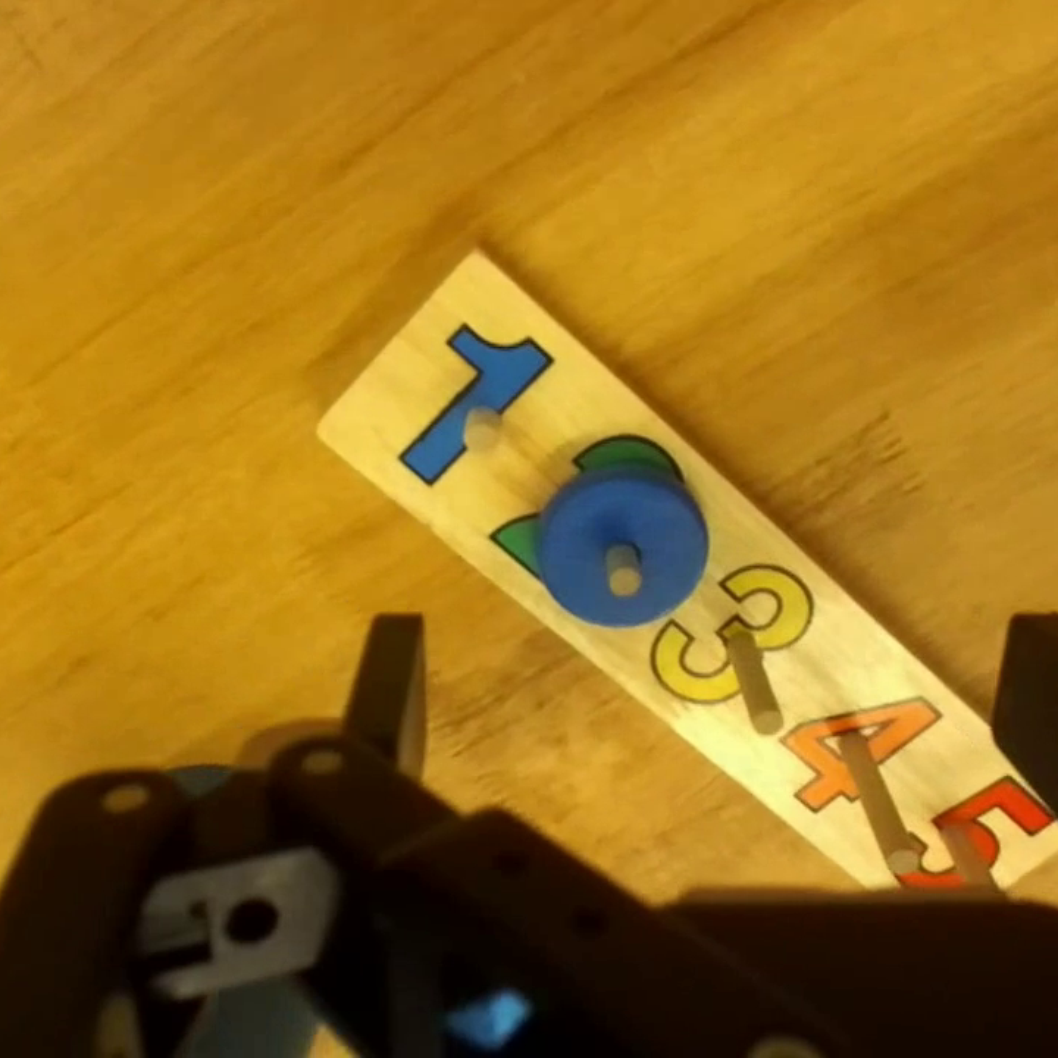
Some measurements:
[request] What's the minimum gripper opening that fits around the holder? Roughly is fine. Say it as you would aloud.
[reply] five centimetres
